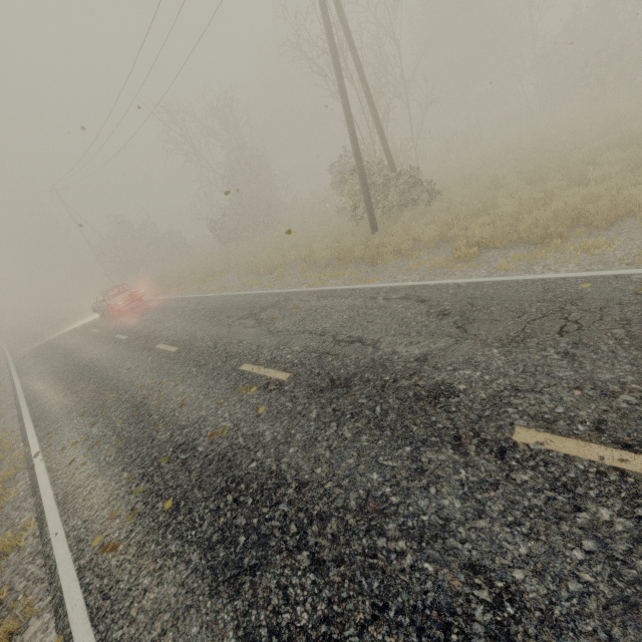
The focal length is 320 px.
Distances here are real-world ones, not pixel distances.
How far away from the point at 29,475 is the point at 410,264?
9.83 meters

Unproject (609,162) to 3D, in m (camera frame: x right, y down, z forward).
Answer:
(8.65, -4.77, 9.63)

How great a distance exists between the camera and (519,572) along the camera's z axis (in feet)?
7.37

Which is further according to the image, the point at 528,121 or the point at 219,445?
the point at 528,121

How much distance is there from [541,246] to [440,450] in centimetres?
557

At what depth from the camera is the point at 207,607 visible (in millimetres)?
2881

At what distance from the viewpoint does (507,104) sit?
101 feet

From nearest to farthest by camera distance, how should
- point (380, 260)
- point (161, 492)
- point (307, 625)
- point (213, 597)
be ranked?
point (307, 625)
point (213, 597)
point (161, 492)
point (380, 260)

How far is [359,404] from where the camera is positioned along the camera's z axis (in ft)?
14.1

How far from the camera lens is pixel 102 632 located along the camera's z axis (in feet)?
10.1

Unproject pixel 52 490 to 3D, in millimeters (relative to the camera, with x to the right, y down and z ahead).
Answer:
(-4634, 2919, 5543)

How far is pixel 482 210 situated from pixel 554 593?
10.9 meters

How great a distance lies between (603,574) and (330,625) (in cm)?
190

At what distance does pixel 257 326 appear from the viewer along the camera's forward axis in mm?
8352

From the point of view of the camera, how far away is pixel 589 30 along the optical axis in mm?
22516

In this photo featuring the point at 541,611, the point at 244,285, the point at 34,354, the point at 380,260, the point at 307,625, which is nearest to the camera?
the point at 541,611

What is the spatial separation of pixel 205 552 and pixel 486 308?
5076 mm

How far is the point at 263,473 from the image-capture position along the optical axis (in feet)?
12.9

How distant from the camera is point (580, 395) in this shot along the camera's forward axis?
3225 millimetres

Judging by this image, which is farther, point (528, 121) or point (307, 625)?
point (528, 121)

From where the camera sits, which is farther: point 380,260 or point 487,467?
point 380,260

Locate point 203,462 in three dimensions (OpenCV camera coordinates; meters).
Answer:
(-1.67, 2.01, 4.54)
